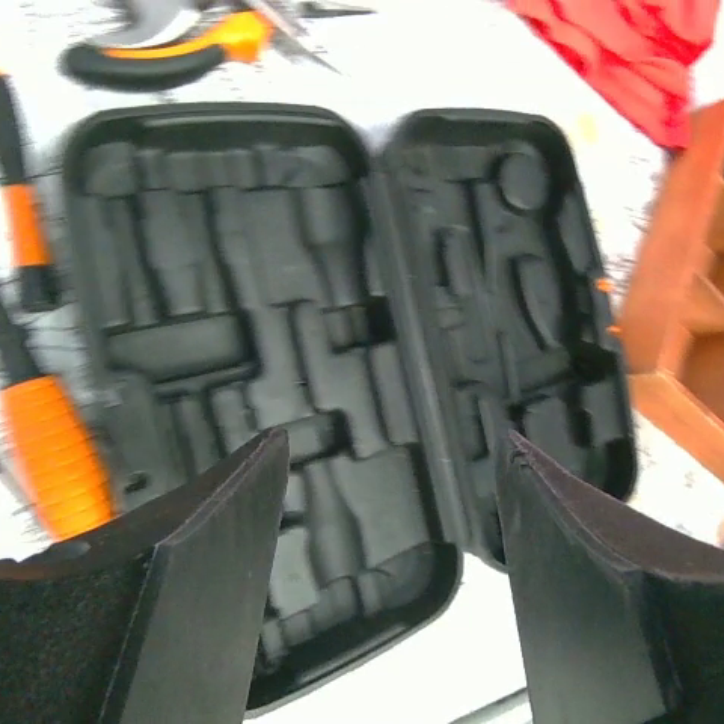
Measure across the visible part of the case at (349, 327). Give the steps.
True size ≈ 25.5 cm
Opposite edges: (311, 108), (404, 635)
Size in pixels = sqrt((404 - 311)^2 + (635 - 108)^2) = 535 px
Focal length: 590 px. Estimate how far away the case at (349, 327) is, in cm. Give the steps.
Distance = focal length * true size / size in pixels = 590 * 25.5 / 535 = 28.1 cm
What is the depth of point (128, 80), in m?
0.245
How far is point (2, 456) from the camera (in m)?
0.224
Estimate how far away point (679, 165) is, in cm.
46.4
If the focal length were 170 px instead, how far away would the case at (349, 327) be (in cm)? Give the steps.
Distance = focal length * true size / size in pixels = 170 * 25.5 / 535 = 8.1 cm
